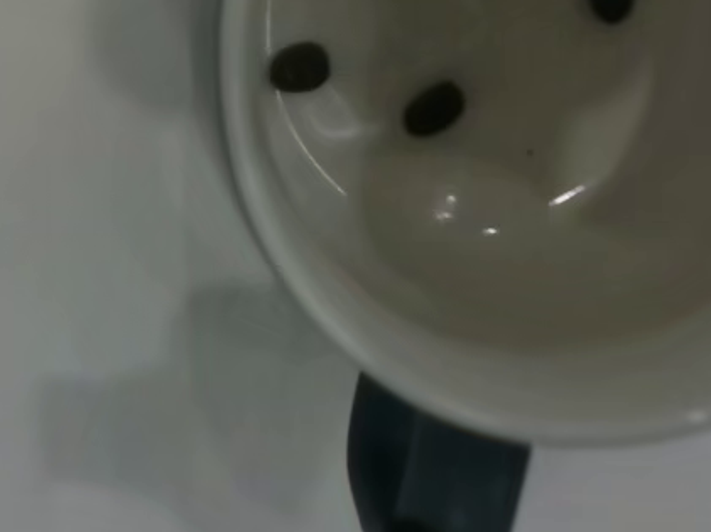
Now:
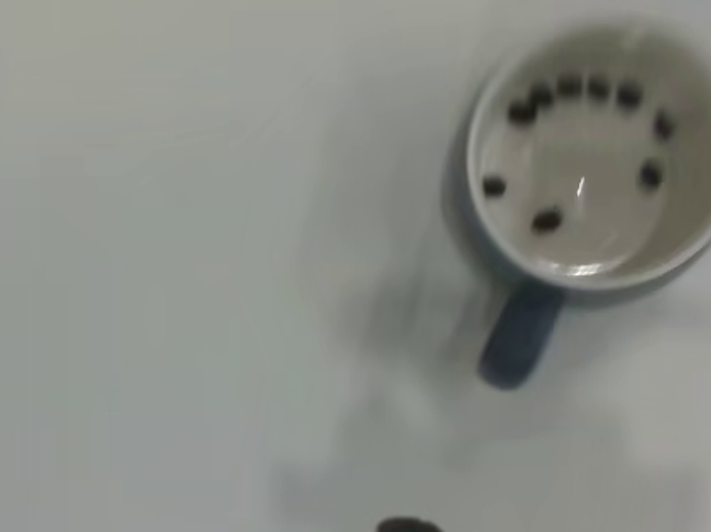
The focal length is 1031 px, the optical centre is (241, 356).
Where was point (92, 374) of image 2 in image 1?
out of view
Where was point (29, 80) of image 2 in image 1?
out of view
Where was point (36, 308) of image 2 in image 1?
out of view
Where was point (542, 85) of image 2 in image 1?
out of view
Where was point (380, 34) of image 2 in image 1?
out of view
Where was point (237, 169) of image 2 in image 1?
out of view
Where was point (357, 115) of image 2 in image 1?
out of view
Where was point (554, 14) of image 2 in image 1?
out of view
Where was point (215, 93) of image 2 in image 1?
out of view
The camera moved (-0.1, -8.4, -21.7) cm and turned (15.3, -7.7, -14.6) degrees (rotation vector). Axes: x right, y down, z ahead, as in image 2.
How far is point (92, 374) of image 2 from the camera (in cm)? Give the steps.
Same point in image 1: out of view, so can't triangulate
Estimated depth ≈ 46.2 cm
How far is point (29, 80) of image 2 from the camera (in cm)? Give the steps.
Same point in image 1: out of view, so can't triangulate
Estimated depth ≈ 46.3 cm
